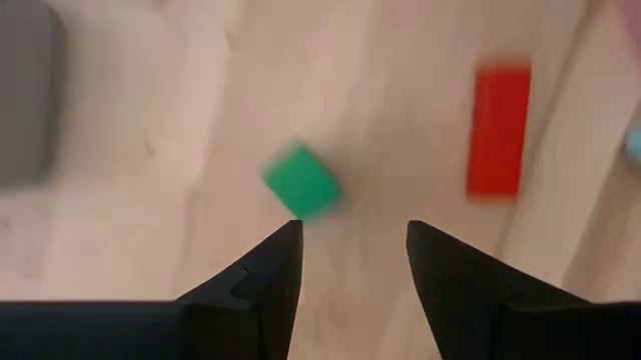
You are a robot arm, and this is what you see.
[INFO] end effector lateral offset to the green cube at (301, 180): 2.2 cm to the left.
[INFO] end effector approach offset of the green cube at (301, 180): 7.2 cm.
